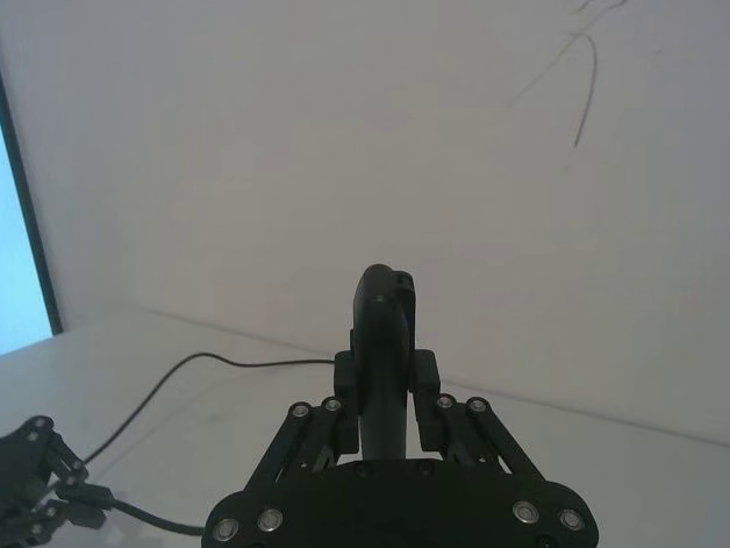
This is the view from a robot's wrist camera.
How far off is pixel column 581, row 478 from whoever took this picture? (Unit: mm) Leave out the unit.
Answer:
454
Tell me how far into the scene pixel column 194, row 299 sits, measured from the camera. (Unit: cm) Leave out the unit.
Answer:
82.5
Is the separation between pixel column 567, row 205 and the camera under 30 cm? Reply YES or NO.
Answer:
NO.
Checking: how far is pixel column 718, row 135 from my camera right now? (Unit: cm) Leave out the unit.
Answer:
42.4
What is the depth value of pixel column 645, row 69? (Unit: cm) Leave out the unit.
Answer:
43.5
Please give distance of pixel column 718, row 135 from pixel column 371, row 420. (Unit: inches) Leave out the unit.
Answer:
18.0
